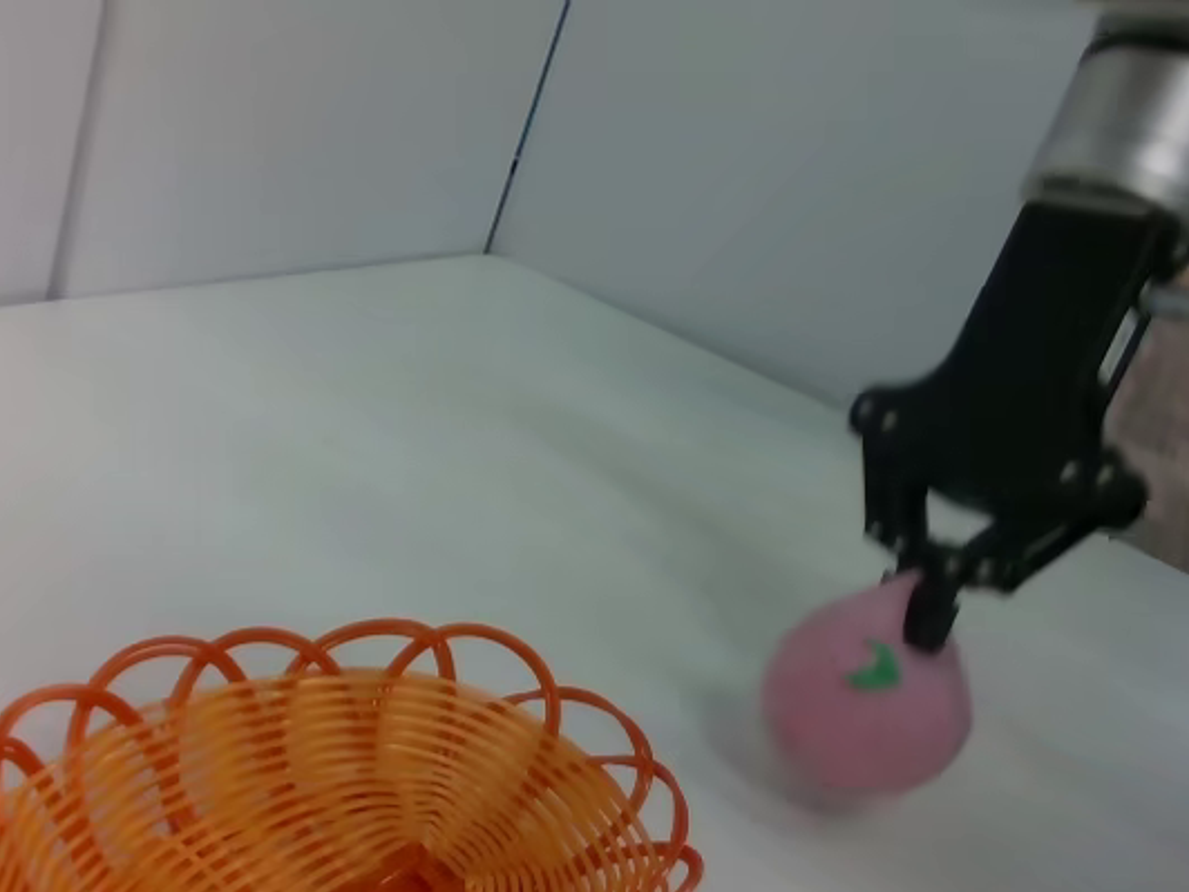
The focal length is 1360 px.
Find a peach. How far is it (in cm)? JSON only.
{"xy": [868, 712], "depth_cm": 38.5}
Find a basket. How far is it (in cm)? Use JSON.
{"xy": [311, 859], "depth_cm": 30.9}
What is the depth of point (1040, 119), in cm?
76.7
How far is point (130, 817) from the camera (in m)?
0.29
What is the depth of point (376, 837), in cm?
32.1
